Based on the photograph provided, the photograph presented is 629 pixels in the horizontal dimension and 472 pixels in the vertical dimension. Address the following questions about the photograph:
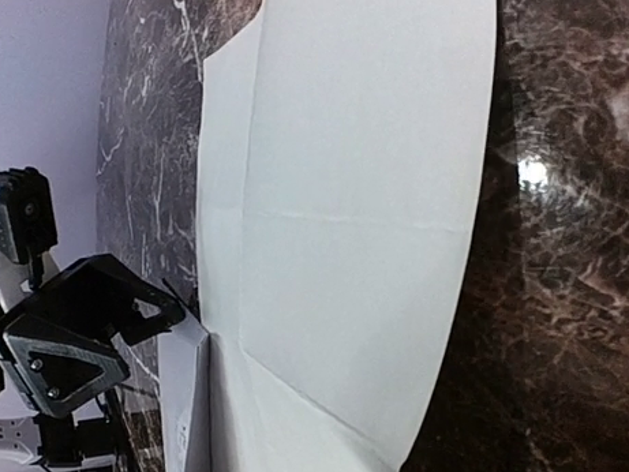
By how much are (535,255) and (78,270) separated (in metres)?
0.279

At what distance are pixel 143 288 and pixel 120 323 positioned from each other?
0.048 m

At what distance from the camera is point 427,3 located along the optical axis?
0.104m

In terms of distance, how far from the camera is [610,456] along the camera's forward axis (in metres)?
0.066

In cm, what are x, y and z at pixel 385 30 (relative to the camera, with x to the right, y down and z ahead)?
(1.9, -5.6, 11.8)

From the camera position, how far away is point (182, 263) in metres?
0.277

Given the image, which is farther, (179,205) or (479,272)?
(179,205)

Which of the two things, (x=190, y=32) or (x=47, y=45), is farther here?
(x=47, y=45)

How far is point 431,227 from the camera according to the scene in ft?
0.351

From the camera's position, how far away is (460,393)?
0.099 meters

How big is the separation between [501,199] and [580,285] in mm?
24

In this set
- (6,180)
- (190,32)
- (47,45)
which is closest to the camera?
(6,180)

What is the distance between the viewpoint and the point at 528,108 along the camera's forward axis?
83mm

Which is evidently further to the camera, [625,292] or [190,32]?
[190,32]

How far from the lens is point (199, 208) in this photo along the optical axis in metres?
0.246

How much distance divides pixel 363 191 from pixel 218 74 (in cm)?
13.1

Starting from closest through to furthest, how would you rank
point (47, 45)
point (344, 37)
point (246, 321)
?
point (344, 37) → point (246, 321) → point (47, 45)

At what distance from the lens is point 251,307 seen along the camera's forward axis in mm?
193

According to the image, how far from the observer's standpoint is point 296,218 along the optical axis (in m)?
0.160

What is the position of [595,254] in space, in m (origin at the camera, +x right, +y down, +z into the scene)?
(0.049, 0.003, 0.072)

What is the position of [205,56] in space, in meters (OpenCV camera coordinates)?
(-0.060, -0.099, 0.241)

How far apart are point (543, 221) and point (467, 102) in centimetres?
3.2

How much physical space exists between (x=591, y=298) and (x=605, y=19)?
0.050 metres
